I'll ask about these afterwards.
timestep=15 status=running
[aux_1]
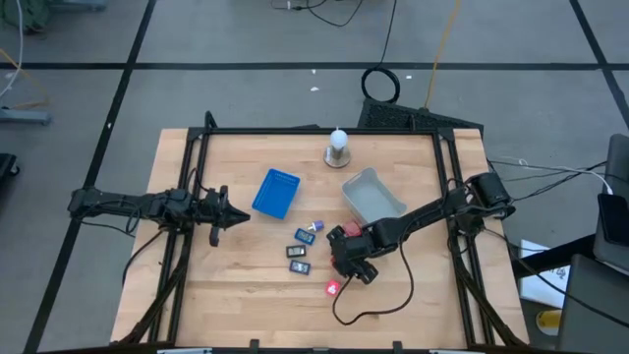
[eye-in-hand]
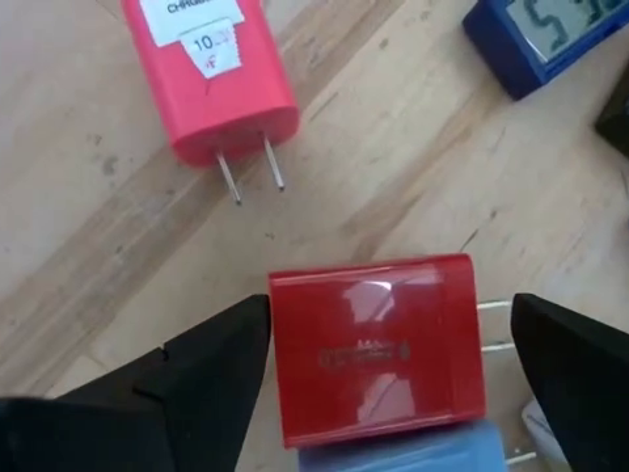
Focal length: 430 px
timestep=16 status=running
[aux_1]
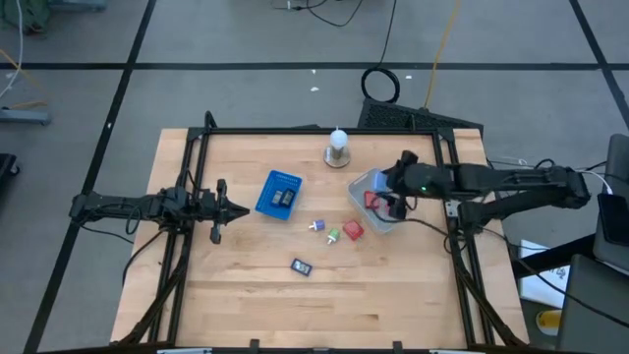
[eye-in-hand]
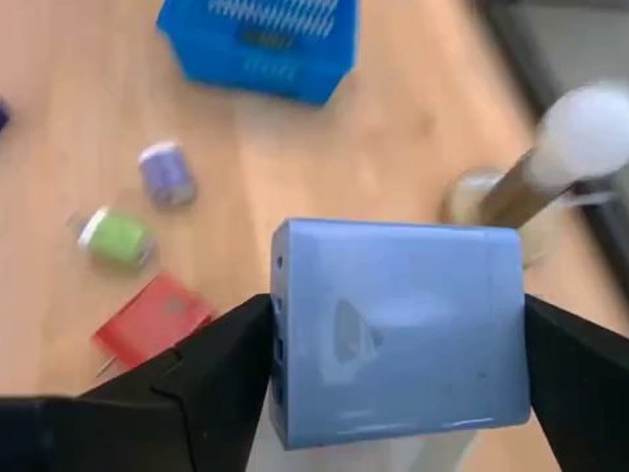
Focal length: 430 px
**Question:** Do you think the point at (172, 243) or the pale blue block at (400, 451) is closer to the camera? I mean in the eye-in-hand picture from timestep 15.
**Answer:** the pale blue block at (400, 451)

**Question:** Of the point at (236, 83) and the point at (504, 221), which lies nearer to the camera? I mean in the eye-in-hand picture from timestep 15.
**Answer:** the point at (236, 83)

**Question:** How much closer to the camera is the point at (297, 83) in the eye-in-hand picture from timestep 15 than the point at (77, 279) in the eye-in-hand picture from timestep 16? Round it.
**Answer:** 0.16 m

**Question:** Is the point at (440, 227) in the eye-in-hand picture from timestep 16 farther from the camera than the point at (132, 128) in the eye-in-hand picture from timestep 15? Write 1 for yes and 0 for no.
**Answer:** 0

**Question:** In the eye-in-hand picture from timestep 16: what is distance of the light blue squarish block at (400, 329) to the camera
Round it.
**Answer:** 0.09 m

